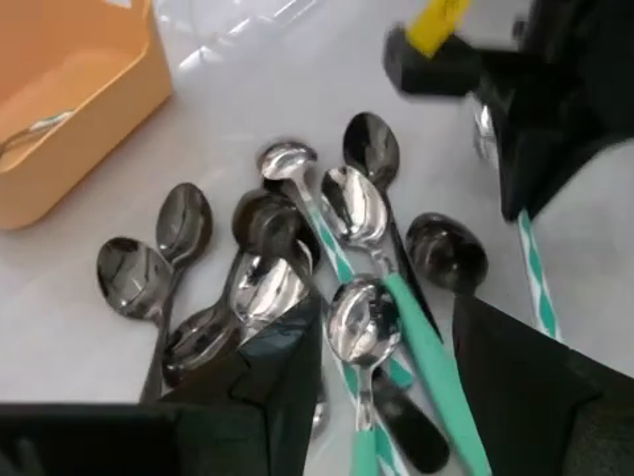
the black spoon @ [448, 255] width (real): 5.3cm
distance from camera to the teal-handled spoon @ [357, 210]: 26.8cm
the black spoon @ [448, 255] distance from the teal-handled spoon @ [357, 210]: 6.2cm
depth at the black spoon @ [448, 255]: 25.0cm
